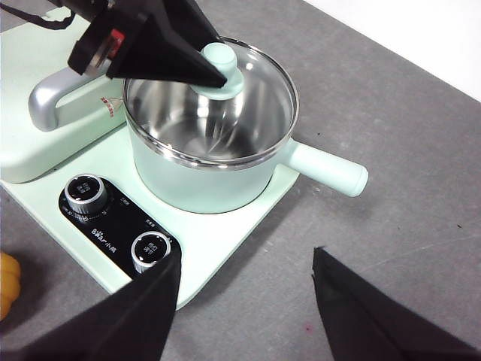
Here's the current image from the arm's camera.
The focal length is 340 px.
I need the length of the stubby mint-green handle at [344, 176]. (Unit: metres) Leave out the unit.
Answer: 0.079
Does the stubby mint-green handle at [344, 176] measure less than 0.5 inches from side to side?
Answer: nope
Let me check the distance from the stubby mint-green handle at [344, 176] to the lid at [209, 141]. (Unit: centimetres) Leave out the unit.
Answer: 13.4
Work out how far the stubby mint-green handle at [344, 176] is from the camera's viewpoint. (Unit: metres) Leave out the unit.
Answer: 0.317
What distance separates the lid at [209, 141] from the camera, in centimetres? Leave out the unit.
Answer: 33.2
